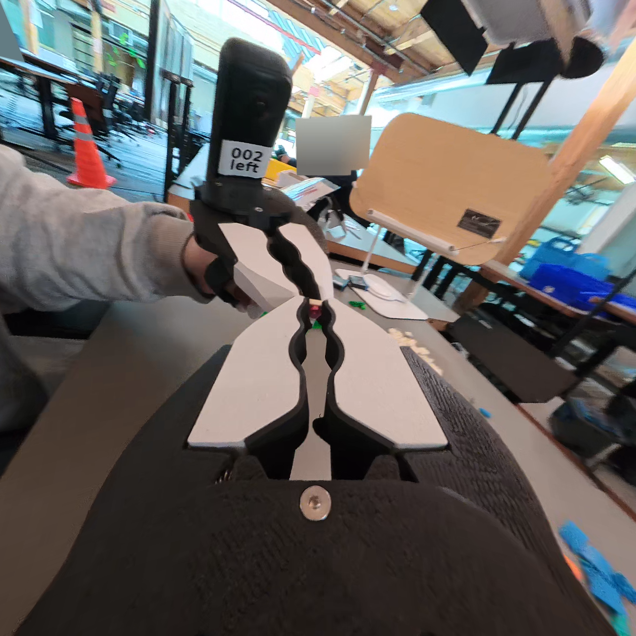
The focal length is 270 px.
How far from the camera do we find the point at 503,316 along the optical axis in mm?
2093

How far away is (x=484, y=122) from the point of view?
13.210 feet

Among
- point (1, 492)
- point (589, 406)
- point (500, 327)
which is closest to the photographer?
point (1, 492)

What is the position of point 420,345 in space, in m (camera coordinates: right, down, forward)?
(0.193, 0.052, 0.503)

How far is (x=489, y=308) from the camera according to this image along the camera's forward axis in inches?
85.47

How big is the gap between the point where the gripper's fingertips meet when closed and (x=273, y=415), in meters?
0.08

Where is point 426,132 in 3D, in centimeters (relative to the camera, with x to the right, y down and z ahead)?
(22.8, -39.0, 56.2)

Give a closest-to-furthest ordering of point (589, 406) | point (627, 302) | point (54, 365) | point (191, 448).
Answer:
1. point (191, 448)
2. point (54, 365)
3. point (589, 406)
4. point (627, 302)

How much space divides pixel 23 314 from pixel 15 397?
3.53 inches

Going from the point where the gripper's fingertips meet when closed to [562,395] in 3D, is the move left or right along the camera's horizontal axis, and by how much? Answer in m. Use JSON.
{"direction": "right", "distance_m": 0.438}

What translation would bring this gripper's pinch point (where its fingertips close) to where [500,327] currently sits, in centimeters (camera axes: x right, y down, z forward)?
(41.1, 2.9, 45.5)

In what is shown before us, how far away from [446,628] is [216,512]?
0.04 m

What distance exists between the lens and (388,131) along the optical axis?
59.3cm

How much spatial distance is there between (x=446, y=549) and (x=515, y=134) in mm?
2367

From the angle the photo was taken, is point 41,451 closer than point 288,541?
No

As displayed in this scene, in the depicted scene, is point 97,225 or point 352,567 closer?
point 352,567

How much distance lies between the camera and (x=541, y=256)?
5.972ft

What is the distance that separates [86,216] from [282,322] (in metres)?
0.27

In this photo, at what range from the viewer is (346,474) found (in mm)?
223

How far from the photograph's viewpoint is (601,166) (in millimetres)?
3295

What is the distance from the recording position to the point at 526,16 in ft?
1.89

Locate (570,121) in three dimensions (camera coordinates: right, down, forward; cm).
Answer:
(315.1, -245.2, 333.3)

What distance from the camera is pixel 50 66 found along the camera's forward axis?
11.228 ft

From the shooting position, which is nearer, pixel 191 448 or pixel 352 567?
pixel 352 567

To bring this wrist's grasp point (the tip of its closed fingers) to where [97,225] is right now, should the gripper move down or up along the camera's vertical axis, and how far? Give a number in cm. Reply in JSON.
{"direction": "up", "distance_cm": 7.9}

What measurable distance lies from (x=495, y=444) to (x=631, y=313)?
1.77 m

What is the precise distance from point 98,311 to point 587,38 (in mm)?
2444
